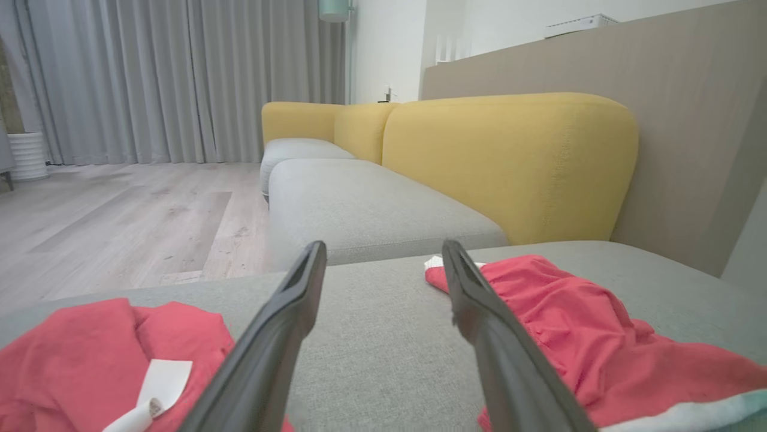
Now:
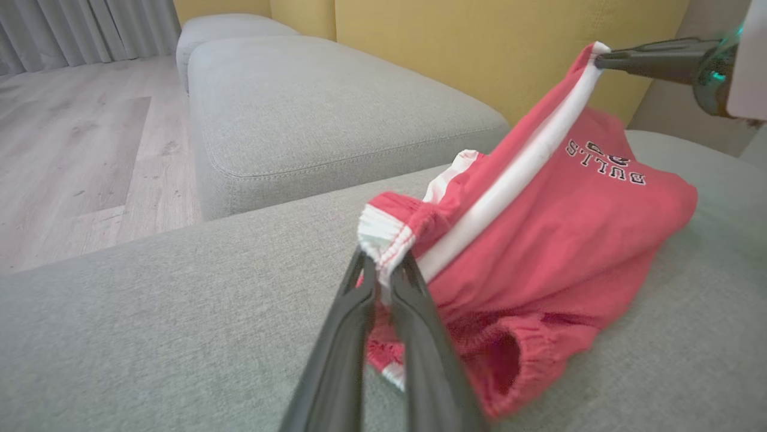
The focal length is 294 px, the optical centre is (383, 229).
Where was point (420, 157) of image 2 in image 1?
[431, 249]
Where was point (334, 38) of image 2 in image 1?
[380, 163]
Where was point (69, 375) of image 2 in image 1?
[241, 315]
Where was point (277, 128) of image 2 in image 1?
[336, 222]
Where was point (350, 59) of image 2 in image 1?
[390, 179]
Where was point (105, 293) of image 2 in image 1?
[250, 290]
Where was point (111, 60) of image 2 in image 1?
[204, 161]
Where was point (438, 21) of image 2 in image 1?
[455, 158]
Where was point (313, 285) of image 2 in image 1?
[354, 296]
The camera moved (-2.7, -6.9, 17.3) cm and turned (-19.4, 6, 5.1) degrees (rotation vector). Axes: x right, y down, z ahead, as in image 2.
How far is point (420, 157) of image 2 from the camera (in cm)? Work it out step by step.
Same point in image 1: (431, 249)
Lens distortion: small
Corrected for the turn = (431, 249) rotated by (19.4, -6, -5.1) degrees = (398, 145)
Disparity in x = 398 - 420 = -22 px
Pixels from centre = 398 - 383 = 15 px
Depth = (focal length × move right - pixels from centre × move ahead) / disparity = (294 × (-2.7) - 15 × 17.3) / (-22) = (-793.8 - 259.5) / (-22) = -1053.3 / (-22) = 47.9 cm
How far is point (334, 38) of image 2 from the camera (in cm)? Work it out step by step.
Same point in image 1: (380, 163)
Lens distortion: small
Corrected for the turn = (380, 163) rotated by (19.4, -6, -5.1) degrees = (334, 46)
Disparity in y = 46 - 38 = 8 px, too small to triangulate
Depth ≈ 127.8 cm
